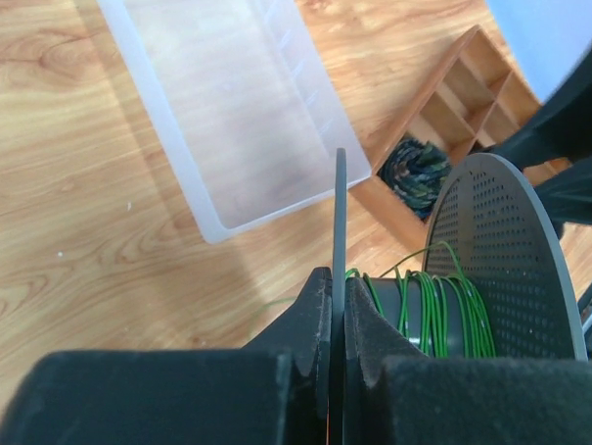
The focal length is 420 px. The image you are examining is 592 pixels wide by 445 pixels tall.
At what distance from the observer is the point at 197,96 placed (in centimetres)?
43.2

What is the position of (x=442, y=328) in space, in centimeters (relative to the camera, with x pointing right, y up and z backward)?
(5.7, -4.1, -15.8)

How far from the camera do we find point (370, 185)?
0.45m

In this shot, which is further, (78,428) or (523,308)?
(523,308)

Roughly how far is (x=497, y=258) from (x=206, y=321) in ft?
0.95

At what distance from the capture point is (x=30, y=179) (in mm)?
356

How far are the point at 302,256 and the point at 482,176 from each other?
0.934ft

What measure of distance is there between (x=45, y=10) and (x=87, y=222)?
19.3cm

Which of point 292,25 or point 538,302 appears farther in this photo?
point 292,25

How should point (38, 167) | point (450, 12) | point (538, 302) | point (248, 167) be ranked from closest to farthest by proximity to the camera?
1. point (538, 302)
2. point (38, 167)
3. point (248, 167)
4. point (450, 12)

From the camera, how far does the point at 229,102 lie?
0.45 metres

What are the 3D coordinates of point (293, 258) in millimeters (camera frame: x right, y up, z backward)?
(-2, -37, -435)

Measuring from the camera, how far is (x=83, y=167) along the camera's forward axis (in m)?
0.38

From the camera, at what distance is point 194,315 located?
0.38 meters

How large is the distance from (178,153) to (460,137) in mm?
365

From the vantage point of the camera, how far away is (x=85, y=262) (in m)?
0.36

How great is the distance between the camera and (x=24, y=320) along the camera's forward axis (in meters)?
0.33

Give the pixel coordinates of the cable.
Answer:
(436, 307)
